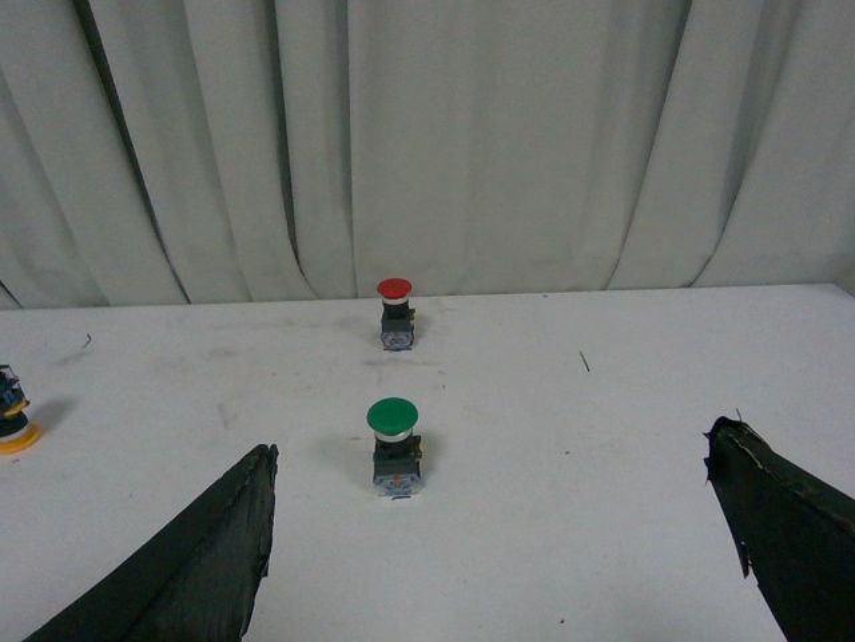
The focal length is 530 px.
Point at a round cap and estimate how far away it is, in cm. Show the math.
Pixel: (393, 417)
Edge pixels: (375, 430), (414, 404)
Apparent size = sqrt((414 - 375)^2 + (430 - 404)^2) = 47 px
True size: about 3.6 cm
Depth = focal length * true size / apparent size = 530 * 3.6 / 47 = 40.6 cm
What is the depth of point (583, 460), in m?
0.453
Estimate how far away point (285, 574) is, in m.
0.369
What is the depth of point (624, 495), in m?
0.419
